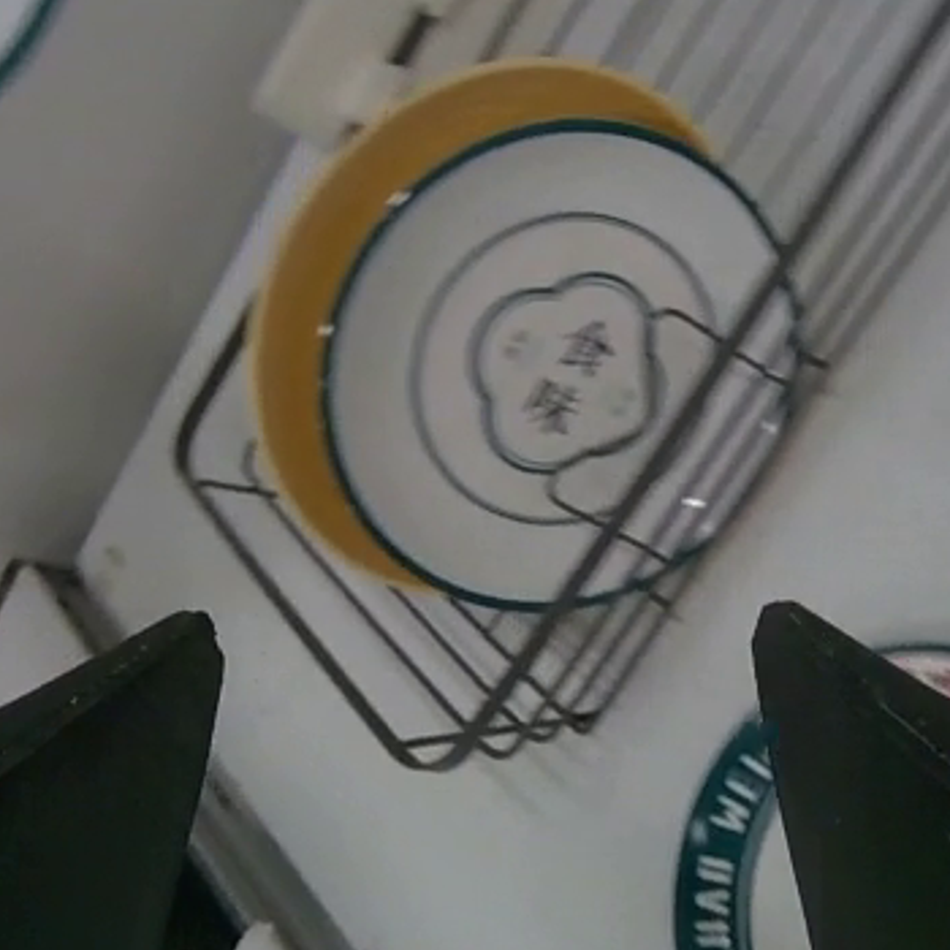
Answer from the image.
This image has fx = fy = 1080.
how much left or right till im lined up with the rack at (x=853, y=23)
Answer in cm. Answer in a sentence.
Seen from the wrist camera, the rack at (x=853, y=23) is offset from the fingertips by 14.9 cm to the right.

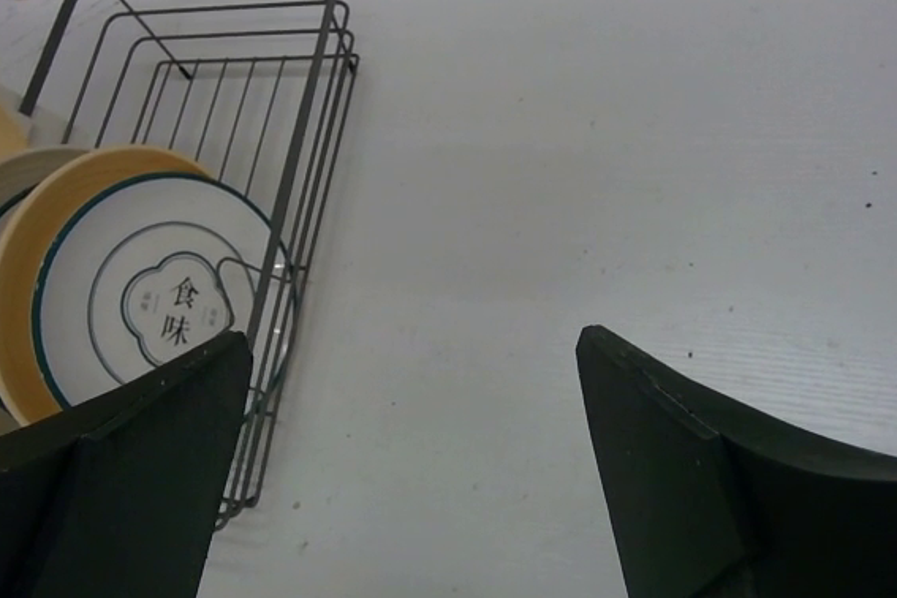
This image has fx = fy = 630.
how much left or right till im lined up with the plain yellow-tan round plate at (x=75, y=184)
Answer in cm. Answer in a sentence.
Seen from the wrist camera, the plain yellow-tan round plate at (x=75, y=184) is offset from the fingertips by 19.4 cm to the left.

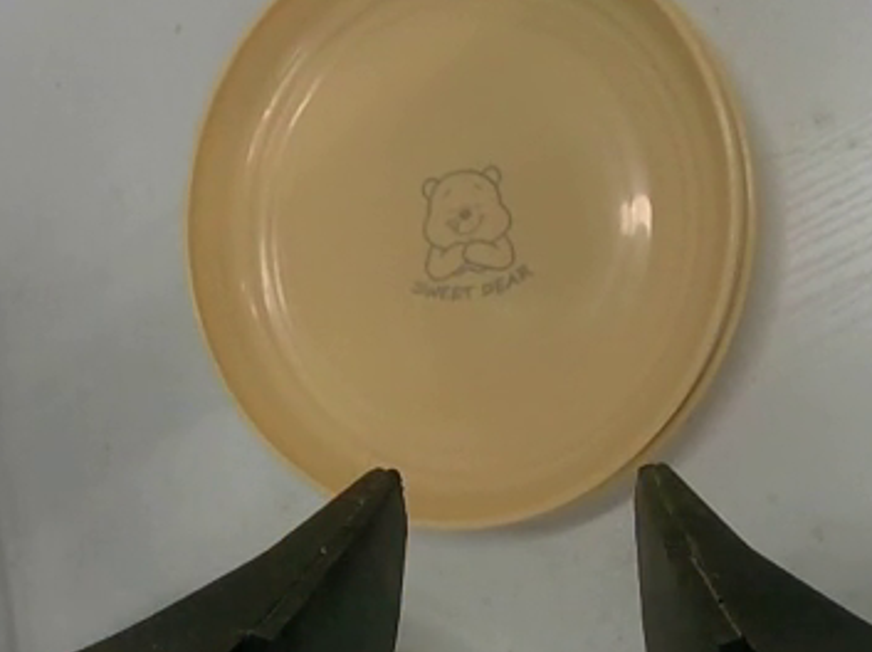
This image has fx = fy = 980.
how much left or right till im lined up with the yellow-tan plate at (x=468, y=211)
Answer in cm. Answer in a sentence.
Seen from the wrist camera, the yellow-tan plate at (x=468, y=211) is offset from the fingertips by 2.3 cm to the left.

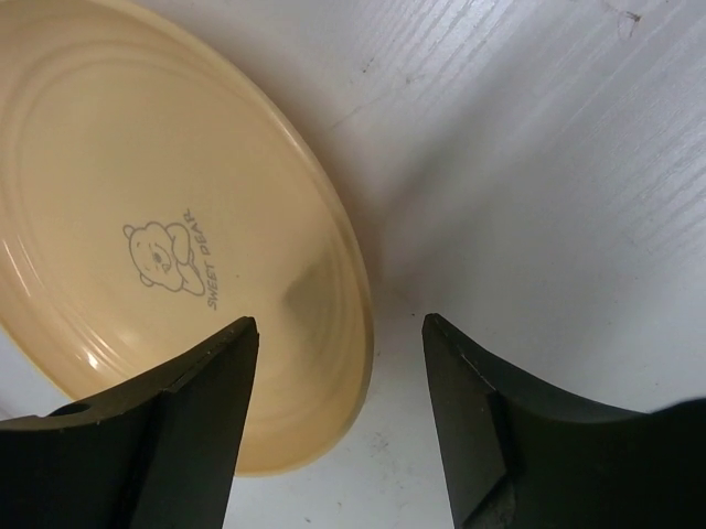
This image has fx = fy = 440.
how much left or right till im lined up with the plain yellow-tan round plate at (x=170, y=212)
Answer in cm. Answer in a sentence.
Seen from the wrist camera, the plain yellow-tan round plate at (x=170, y=212) is offset from the fingertips by 6.8 cm to the left.

